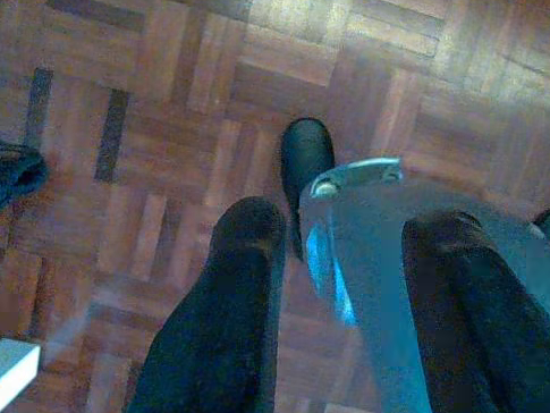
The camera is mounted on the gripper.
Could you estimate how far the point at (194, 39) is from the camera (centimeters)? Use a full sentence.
From the viewpoint of this photo, the point at (194, 39) is 60.5cm away.
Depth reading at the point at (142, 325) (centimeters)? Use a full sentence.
In this image, the depth of the point at (142, 325) is roughly 69.5cm.
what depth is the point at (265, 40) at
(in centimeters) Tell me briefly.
From the lens, the point at (265, 40) is about 60.4cm away.
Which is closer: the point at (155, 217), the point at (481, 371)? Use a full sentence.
Between the point at (155, 217) and the point at (481, 371), the one that comes first in depth is the point at (481, 371).
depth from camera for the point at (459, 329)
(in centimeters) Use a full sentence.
Seen from the camera, the point at (459, 329) lies at a depth of 6.6cm.
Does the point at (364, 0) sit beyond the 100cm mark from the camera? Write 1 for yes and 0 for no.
0
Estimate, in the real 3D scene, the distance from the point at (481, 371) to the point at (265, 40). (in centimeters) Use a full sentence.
The direct distance between the point at (481, 371) and the point at (265, 40) works out to 59.7cm.
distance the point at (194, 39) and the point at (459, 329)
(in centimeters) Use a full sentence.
The distance from the point at (194, 39) to the point at (459, 329) is 60.3cm.
